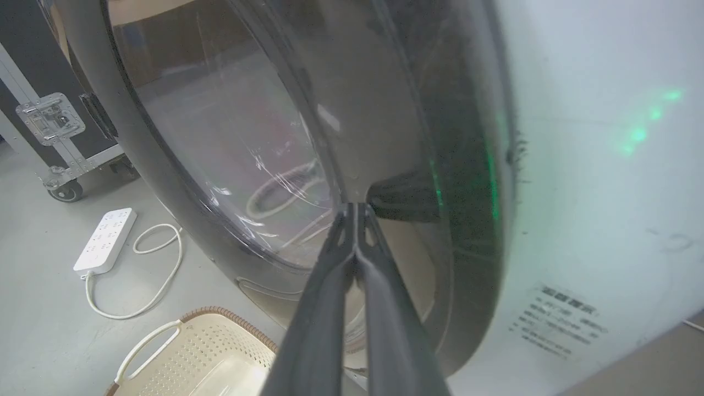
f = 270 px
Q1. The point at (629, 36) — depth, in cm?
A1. Somewhere near 6.2 cm.

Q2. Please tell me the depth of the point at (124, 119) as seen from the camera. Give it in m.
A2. I'd estimate 0.328 m.

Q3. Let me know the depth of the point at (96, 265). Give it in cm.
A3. 72.4 cm, roughly.

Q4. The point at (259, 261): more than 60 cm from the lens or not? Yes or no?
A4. no

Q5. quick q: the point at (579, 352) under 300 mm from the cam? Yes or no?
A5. yes

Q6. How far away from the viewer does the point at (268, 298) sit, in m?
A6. Depth: 0.336 m.

